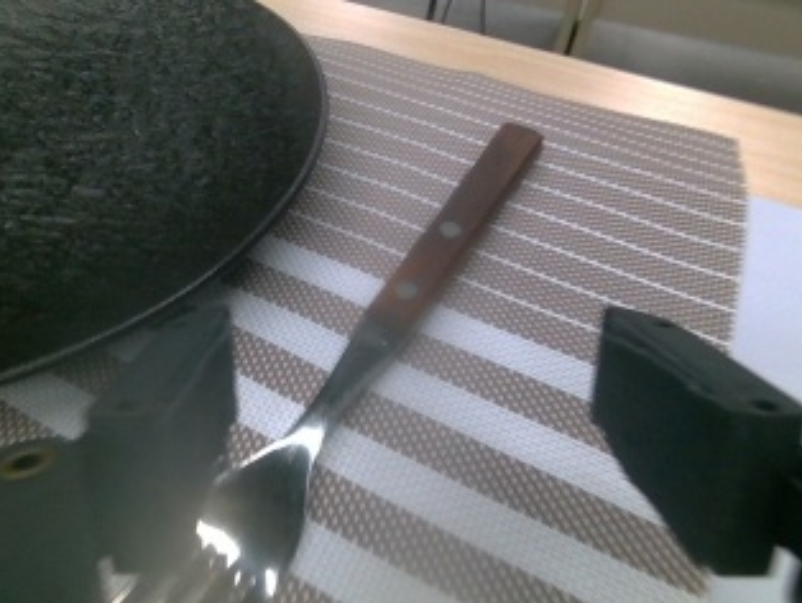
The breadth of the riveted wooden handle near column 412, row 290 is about 0.013 metres.
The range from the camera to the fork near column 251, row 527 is 0.118 metres.
